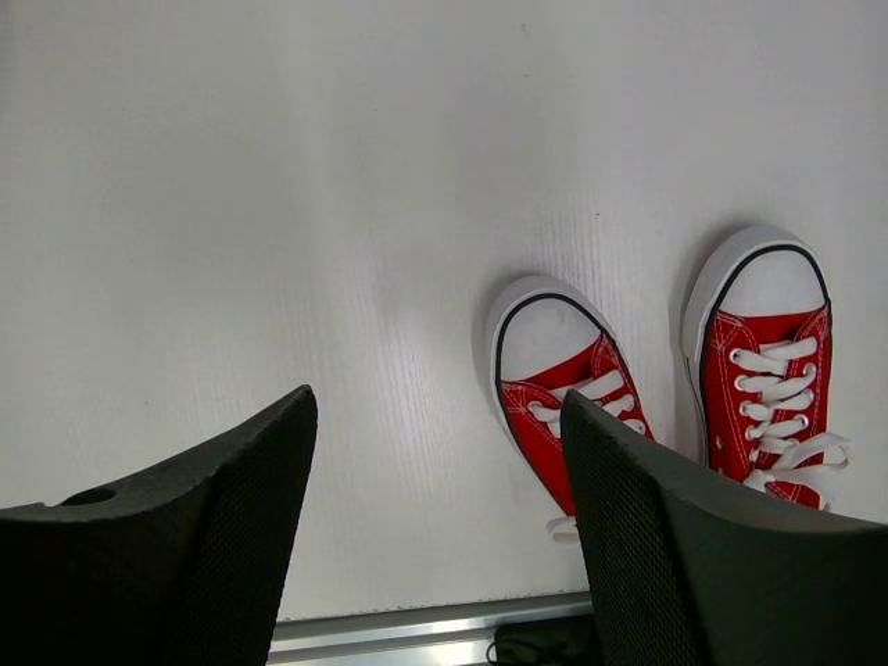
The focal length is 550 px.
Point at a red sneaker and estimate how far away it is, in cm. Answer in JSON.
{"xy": [756, 332], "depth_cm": 32.2}
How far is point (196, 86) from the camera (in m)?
0.34
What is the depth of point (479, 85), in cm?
34.0
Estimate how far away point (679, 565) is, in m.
0.07
